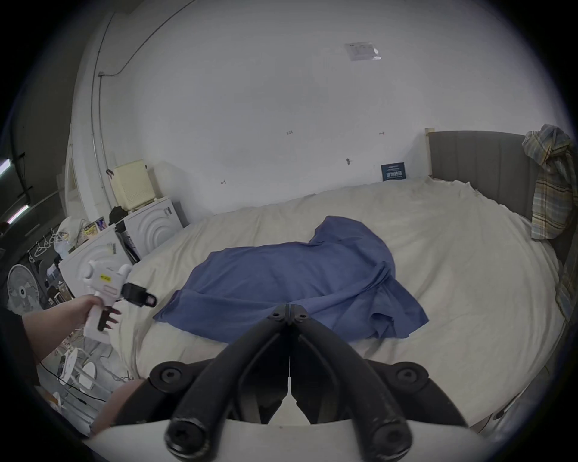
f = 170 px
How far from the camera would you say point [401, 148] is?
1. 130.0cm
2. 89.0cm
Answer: 2.
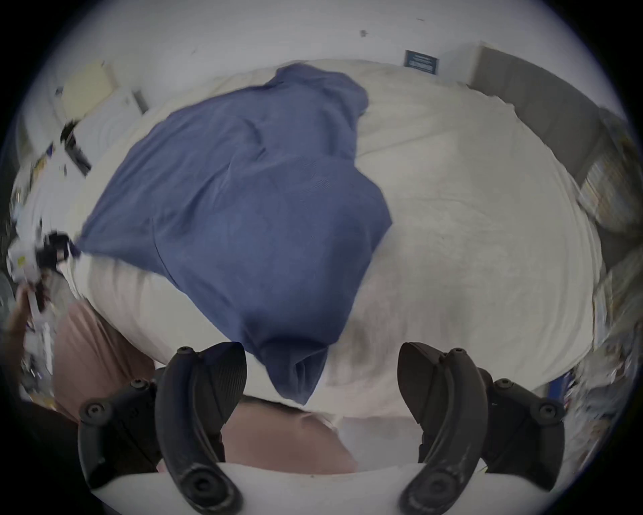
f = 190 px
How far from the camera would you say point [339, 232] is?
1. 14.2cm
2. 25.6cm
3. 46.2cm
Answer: 1.
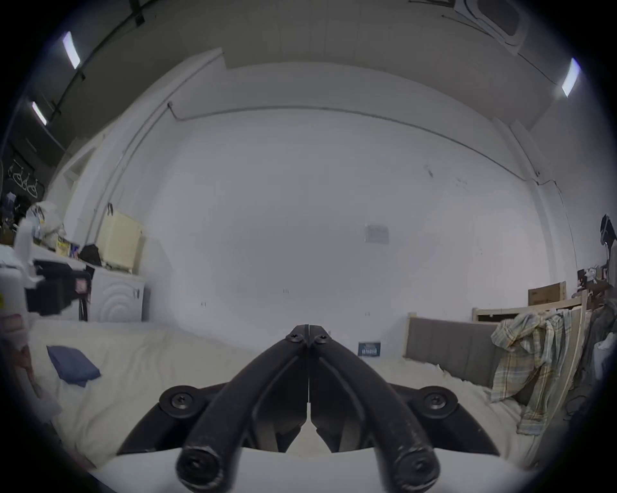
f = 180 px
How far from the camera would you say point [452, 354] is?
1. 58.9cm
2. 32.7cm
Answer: 1.
